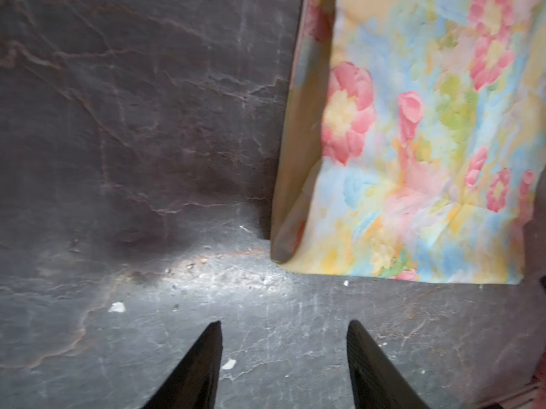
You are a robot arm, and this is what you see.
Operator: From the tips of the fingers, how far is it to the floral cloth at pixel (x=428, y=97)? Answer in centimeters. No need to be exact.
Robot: 16 centimetres
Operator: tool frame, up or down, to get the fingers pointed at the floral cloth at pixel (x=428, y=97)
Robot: up
